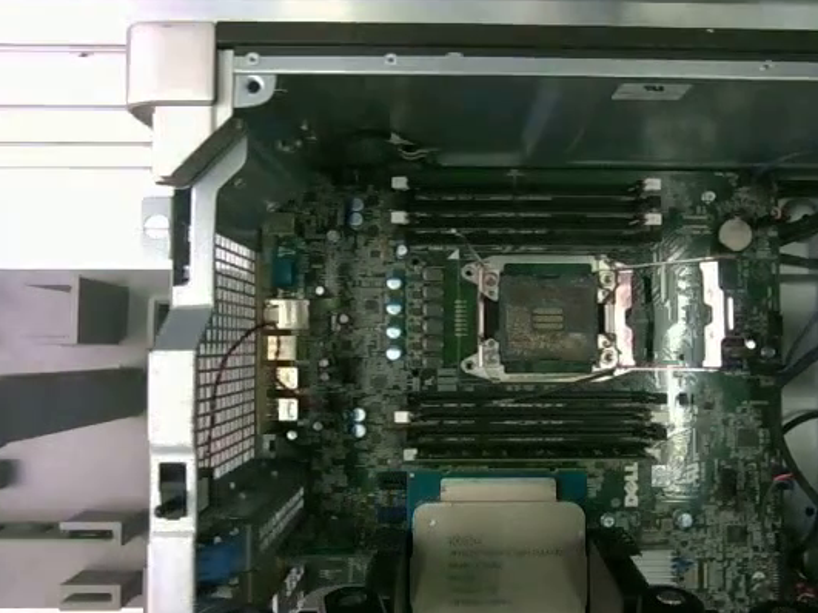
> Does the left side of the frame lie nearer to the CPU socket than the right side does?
no
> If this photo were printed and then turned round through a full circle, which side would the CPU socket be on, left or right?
right
